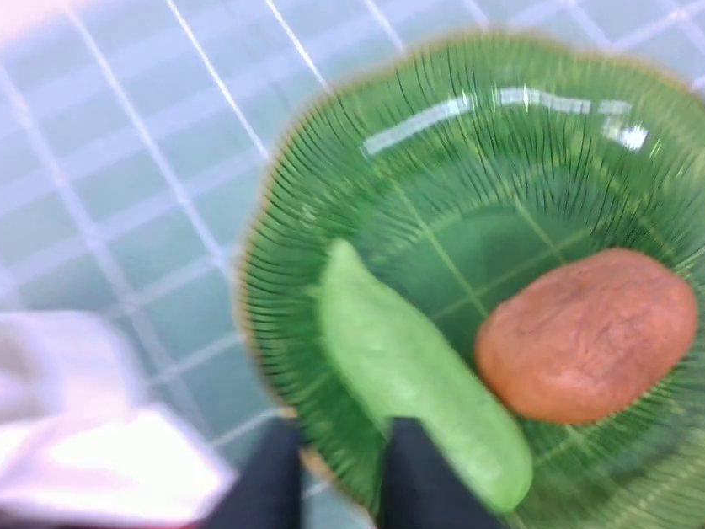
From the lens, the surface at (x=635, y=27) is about 433 millimeters away.
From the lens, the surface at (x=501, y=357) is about 318 millimeters away.
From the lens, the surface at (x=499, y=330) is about 323 millimeters away.
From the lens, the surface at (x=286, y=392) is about 307 millimeters away.
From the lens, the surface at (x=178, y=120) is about 393 millimeters away.
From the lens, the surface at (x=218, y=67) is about 407 millimeters away.
